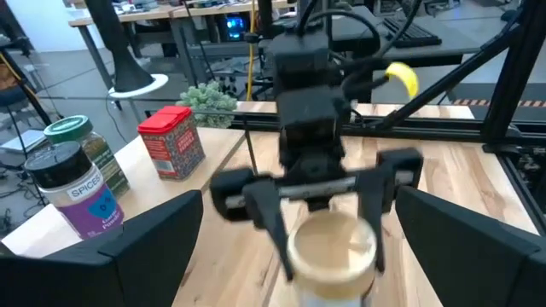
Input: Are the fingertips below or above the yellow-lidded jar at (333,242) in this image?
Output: In the image, the fingertips are above the yellow-lidded jar at (333,242).
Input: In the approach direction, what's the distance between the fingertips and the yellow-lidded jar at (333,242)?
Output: The yellow-lidded jar at (333,242) is 5.5 centimetres ahead.
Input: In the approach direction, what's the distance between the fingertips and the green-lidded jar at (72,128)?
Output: The green-lidded jar at (72,128) is 19.3 centimetres ahead.
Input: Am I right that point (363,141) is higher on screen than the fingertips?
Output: Yes.
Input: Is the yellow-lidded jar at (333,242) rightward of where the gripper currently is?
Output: yes
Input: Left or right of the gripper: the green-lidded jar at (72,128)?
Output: Left.
